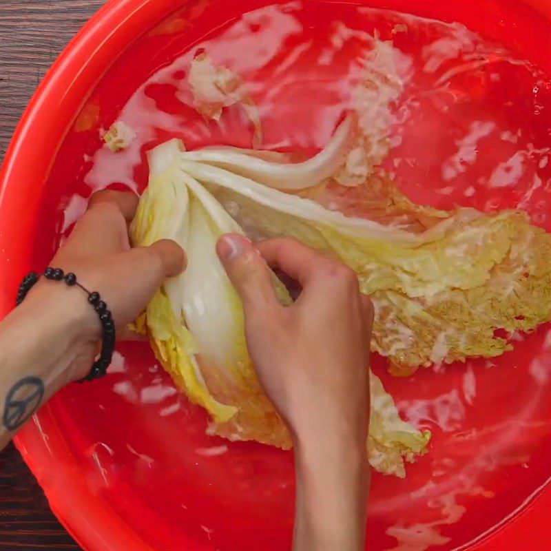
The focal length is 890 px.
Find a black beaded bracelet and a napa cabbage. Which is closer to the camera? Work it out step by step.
Black beaded bracelet: at (97, 307), depth ~ 61.0 cm
Napa cabbage: at (219, 328), depth ~ 67.3 cm
Depths: 61.0 < 67.3
Answer: black beaded bracelet
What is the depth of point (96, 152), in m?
0.72
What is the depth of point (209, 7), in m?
0.71
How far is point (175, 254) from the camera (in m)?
0.66
